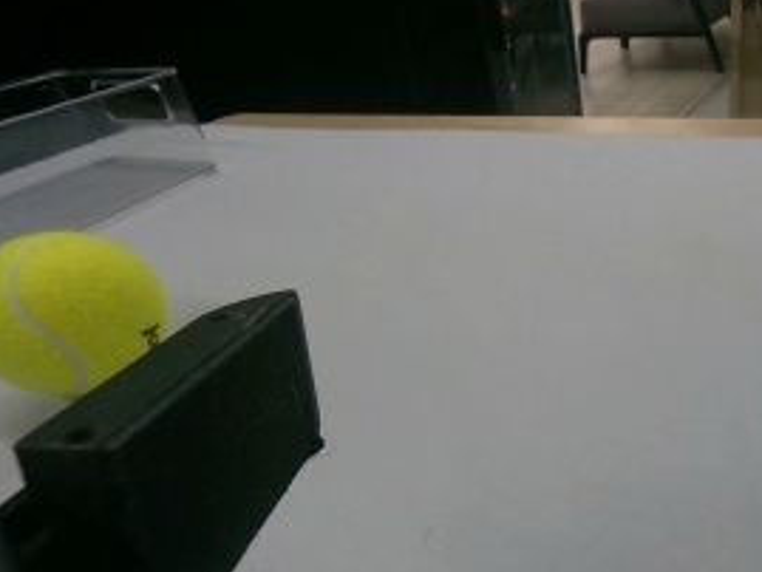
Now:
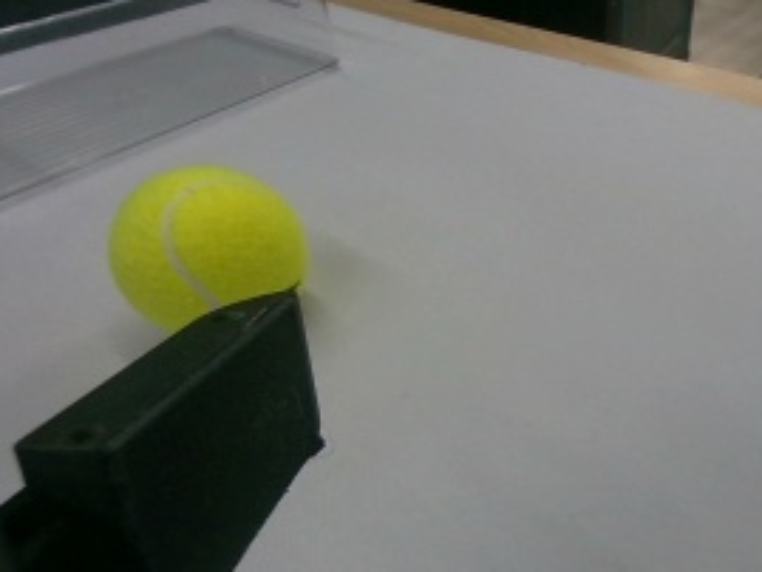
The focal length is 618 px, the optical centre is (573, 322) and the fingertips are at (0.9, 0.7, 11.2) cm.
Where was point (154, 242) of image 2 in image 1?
out of view
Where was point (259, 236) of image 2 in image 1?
[105, 280]
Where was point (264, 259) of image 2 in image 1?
[113, 301]
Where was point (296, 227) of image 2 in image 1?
[148, 276]
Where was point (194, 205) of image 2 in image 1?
[35, 259]
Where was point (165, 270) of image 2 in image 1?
[11, 322]
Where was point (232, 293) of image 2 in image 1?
[82, 335]
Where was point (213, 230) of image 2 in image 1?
[56, 279]
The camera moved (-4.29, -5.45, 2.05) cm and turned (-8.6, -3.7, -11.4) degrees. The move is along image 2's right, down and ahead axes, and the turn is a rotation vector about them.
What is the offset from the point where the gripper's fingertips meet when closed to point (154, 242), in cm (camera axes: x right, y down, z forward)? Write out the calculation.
Match in image 1: out of view, so can't triangulate
Depth by eye ~ 20.4 cm
Right of the camera ~ -14.0 cm
Down from the camera ~ -2.7 cm
From the fingertips = (right, down, depth) - fingertips = (-14.0, -2.7, 20.4) - (0.9, 0.7, 11.2) = (-14.9, -3.4, 9.2) cm
Is that point where the fingertips would close? no
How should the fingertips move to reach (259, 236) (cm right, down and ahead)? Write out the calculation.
Match in image 1: (105, 280)
Lens distortion: small
With the camera's turn undone = (105, 280) rotated by (8.6, 3.7, 11.4) degrees = (177, 102)
Shift in y = 102 - 236 = -134 px
Pixels from centre = 102 - 322 = -220 px
Depth = (focal length * move down - pixels from centre * move ahead) / shift = (618 * (-5.45) - (-220) * 2.05) / (-134) = (-3368.1 - (-451)) / (-134) = -2917.1 / (-134) = 21.8 cm
Right of the camera = (x - centre x) * depth / focal length = (259 - 573) * 21.8 / 618 = -11.1 cm
Down from the camera = (y - centre y) * depth / focal length = (236 - 322) * 21.8 / 618 = -3.0 cm
From the fingertips = (right, down, depth) - fingertips = (-11.1, -3.0, 21.8) - (0.9, 0.7, 11.2) = (-12.0, -3.7, 10.6) cm
Is that point where the fingertips would close? no
